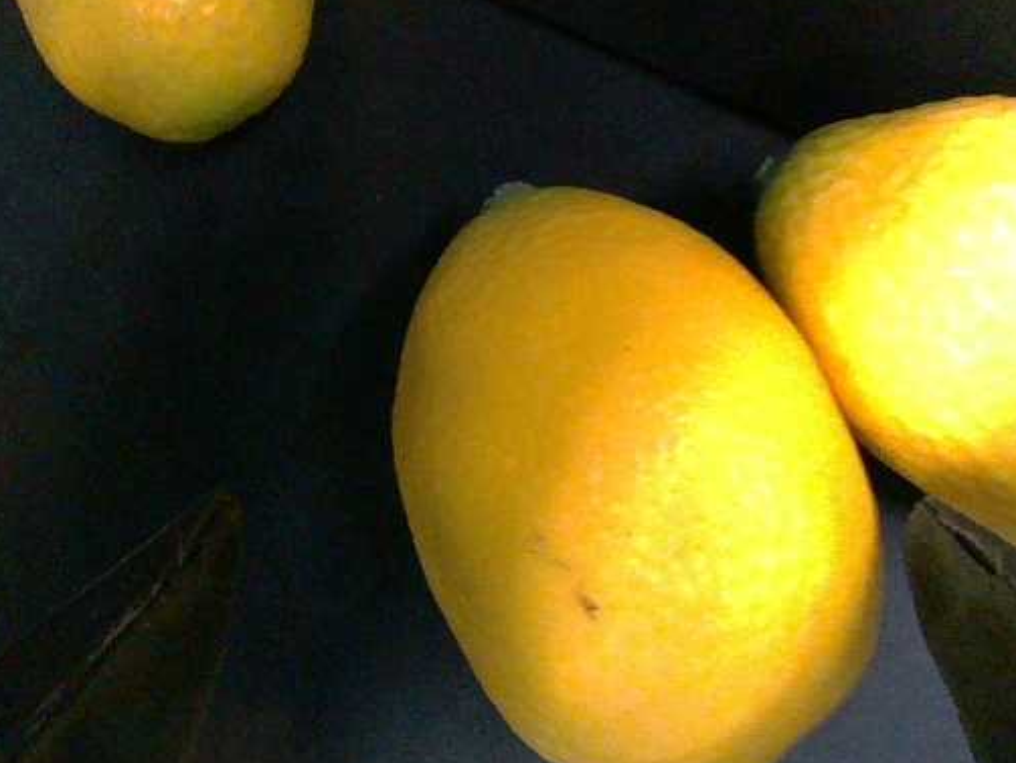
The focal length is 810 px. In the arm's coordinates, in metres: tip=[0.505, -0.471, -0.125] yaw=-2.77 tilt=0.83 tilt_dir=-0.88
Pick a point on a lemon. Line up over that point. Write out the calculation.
Lemon: at (638, 496)
Spot straight below the gripper: (569, 522)
Gap right in the image ≈ 0.011 m
Gap up in the image ≈ 0.002 m
Image right, in the arm's axes = (cos(yaw), sin(yaw)) = (cos(-2.77), sin(-2.77)) = (-0.932, -0.363)
Image up, in the arm's axes = (-sin(yaw), cos(yaw)) = (0.363, -0.932)
Move = gap right * image right + gap up * image up = 0.011 * (-0.932, -0.363) + 0.002 * (0.363, -0.932) = (-0.010, -0.006) m
Goal = tip + move = (0.505, -0.471) + (-0.010, -0.006) = (0.495, -0.477) m
Length of the move = sqrt((-0.010)^2 + (-0.006)^2) = 0.012 m
Lined up before moving (within 0.02 m)? 0.012 < 0.02, so yes
